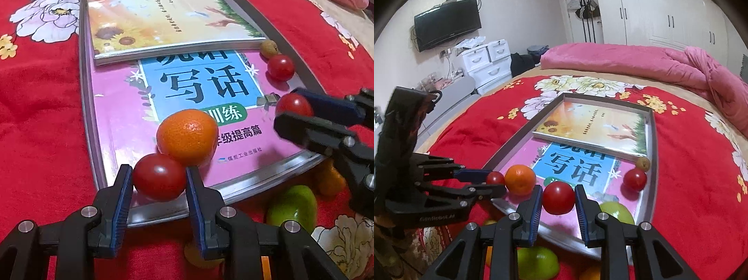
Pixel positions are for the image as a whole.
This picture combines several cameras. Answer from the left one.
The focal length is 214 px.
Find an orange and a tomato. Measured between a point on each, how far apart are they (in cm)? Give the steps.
Orange: pixel (188, 137), depth ≈ 12.5 cm
Tomato: pixel (159, 177), depth ≈ 10.9 cm
Difference in the image plane ≈ 2.6 cm
Depth difference = 12.5 − 10.9 = 1.6 cm
Straight-line distance = √(difference in the image plane² + depth difference²) = √(2.6² + 1.6²) = 3.1 cm
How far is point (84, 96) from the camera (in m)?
0.142
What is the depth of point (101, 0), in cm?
24.8
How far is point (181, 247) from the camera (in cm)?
12.5
